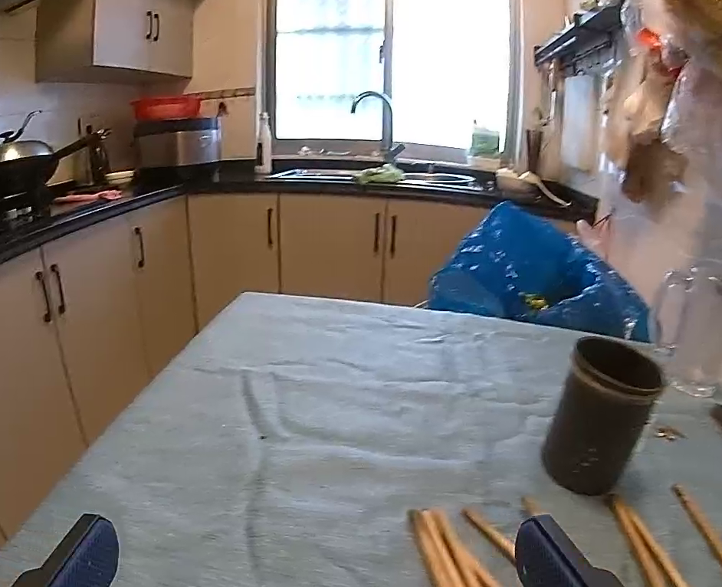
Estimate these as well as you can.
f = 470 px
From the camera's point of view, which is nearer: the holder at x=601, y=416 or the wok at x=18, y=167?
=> the holder
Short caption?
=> Kitchen table with scattered chopsticks
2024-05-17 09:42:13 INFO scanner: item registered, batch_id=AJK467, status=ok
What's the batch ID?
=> AJK467
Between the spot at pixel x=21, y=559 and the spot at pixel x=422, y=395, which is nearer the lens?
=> Closer: the spot at pixel x=21, y=559
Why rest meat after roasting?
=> Resting lets the juices settle, so less liquid runs out when it's cut.
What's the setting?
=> It's a home kitchen with pale cabinets and a window above the sink.
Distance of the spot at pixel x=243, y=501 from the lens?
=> 288 mm from the camera.
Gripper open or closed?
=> The gripper is open, with its two fingers wide apart.
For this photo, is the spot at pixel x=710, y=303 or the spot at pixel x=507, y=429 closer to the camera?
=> Closer: the spot at pixel x=507, y=429
